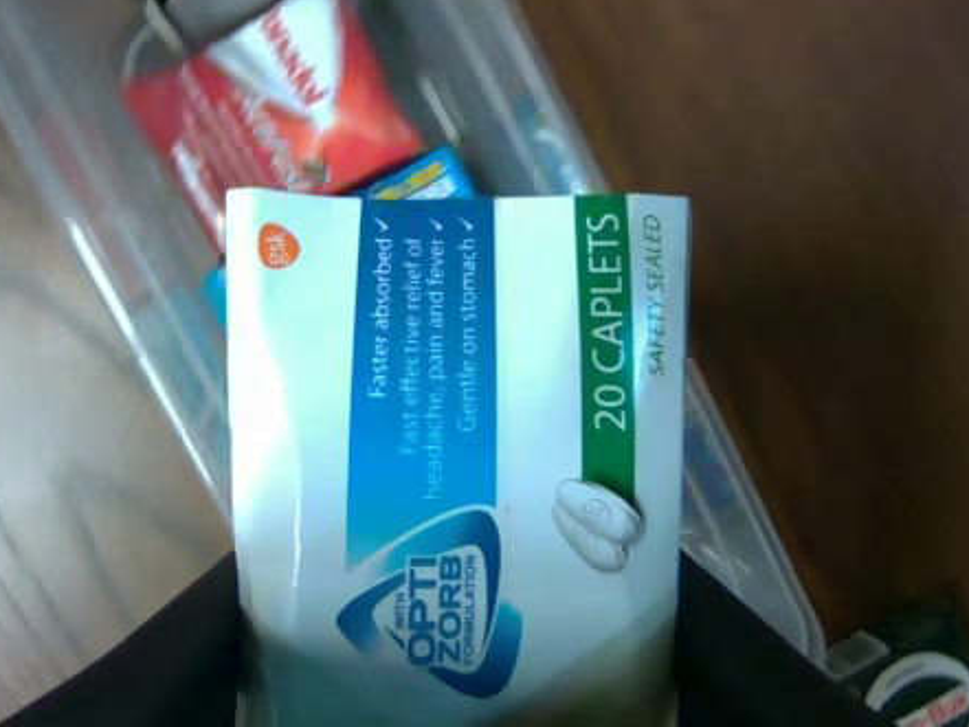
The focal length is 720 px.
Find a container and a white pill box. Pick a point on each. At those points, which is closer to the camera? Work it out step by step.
Container: at (40, 12), depth: about 27.1 cm
White pill box: at (455, 330), depth: about 7.4 cm
Compare the depths: 7.4 < 27.1
Closer: white pill box
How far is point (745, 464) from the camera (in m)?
0.309
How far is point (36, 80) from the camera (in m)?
0.272
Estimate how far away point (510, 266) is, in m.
0.075
